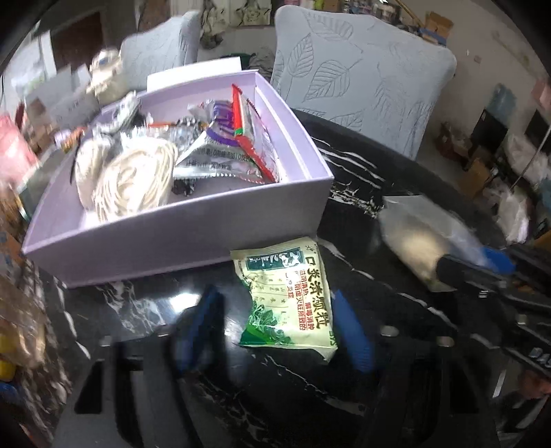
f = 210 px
The spot at (x=278, y=139) nearer to the lens than the spot at (x=258, y=95)? Return a boolean. True
The spot at (x=345, y=291) nearer to the lens than the spot at (x=224, y=184)? Return a boolean. True
The spot at (x=118, y=273) nearer to the lens than the spot at (x=436, y=132)? Return a boolean. True
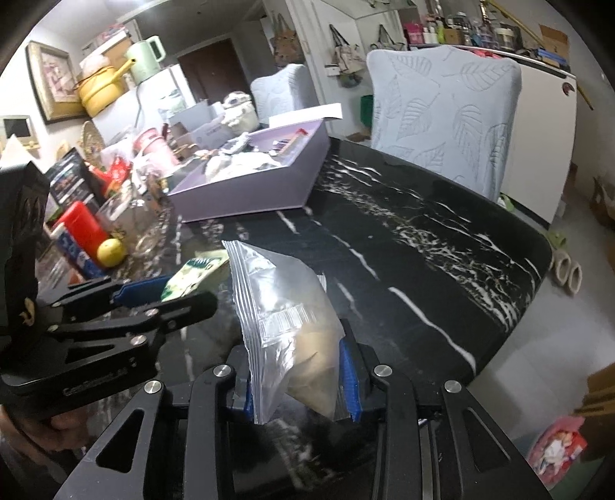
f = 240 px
The spot at (x=290, y=170) nearer to the lens than the spot at (x=337, y=78)? Return a boolean. True
The spot at (x=321, y=265) nearer to the lens than the spot at (x=119, y=303)? Return a boolean. False
The spot at (x=270, y=179) nearer to the lens than the spot at (x=380, y=227)? Return a boolean. False
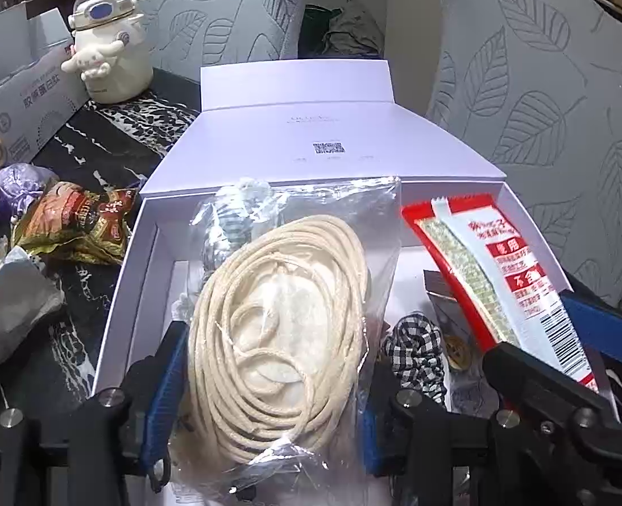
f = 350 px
The spot at (x=44, y=437) nearer to the lens than the spot at (x=67, y=341)? Return a boolean. True
The spot at (x=477, y=263) nearer to the lens than the spot at (x=69, y=367)? Return a boolean. True
The spot at (x=326, y=232) nearer to the lens than the spot at (x=409, y=138)? Return a boolean. True
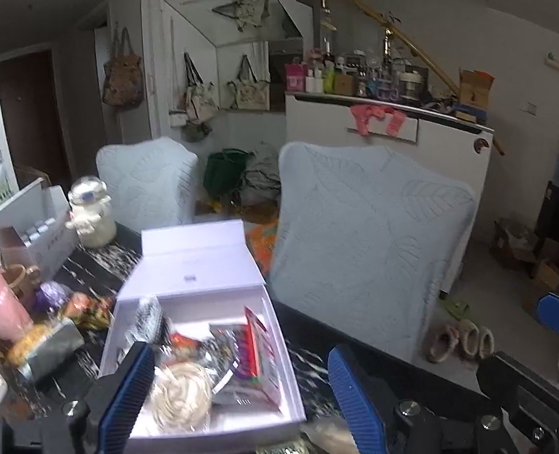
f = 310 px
The spot at (x=394, y=368) nearer to the lens than the spot at (x=74, y=170)? Return a boolean. True
The spot at (x=235, y=140) nearer to the lens than the spot at (x=157, y=45)? Return a boolean. False
The spot at (x=210, y=163) nearer to the lens than the spot at (x=165, y=199)? Return a boolean. False
